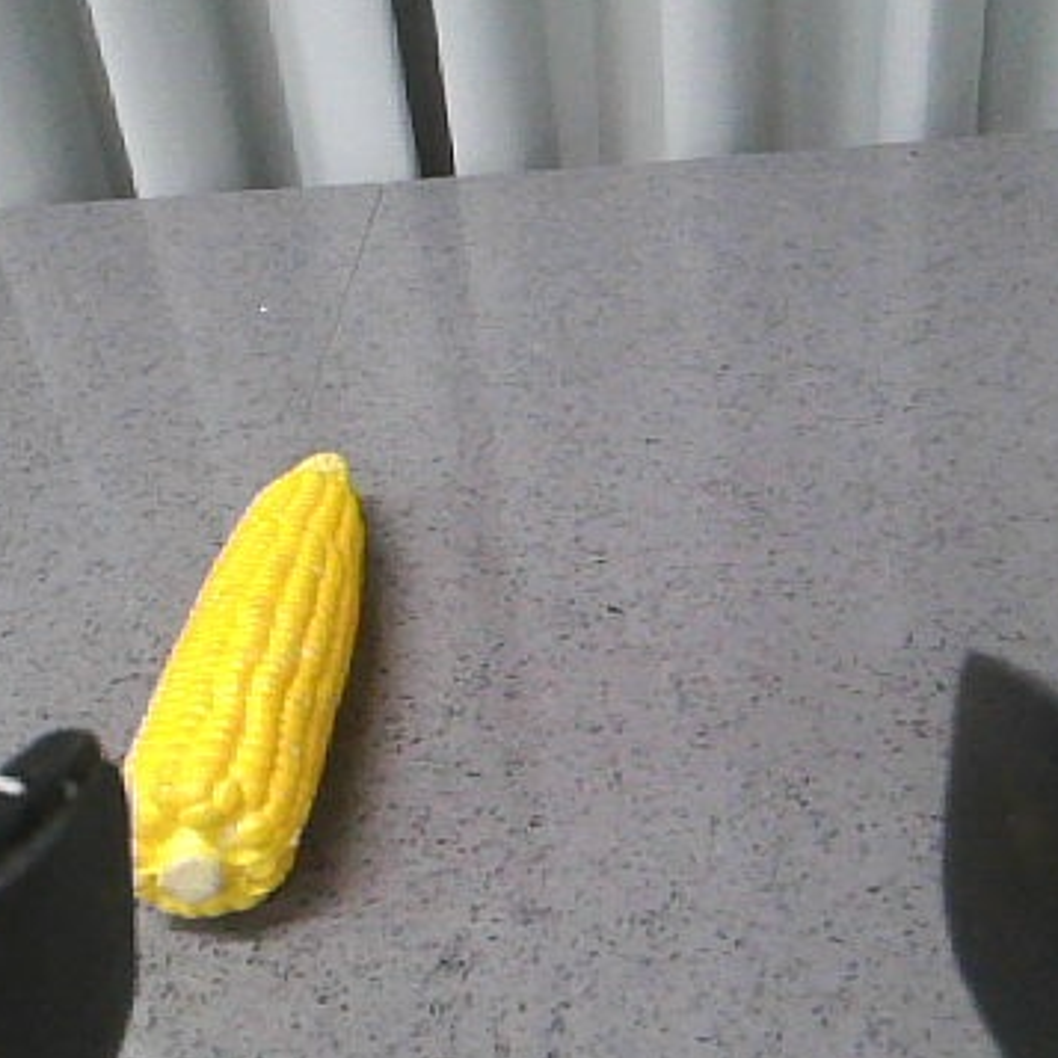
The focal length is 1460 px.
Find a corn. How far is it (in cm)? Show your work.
Pixel: (235, 733)
Opposite edges: (173, 656), (334, 710)
Span in the image = √((334 − 173)² + (710 − 656)²) = 170 px
Real span ≈ 4.4 cm
Depth = focal length × real span / span in the image = 1460 × 4.4 / 170 = 37.8 cm
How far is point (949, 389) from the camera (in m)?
0.55
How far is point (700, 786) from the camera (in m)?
0.39
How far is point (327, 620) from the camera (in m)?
0.41
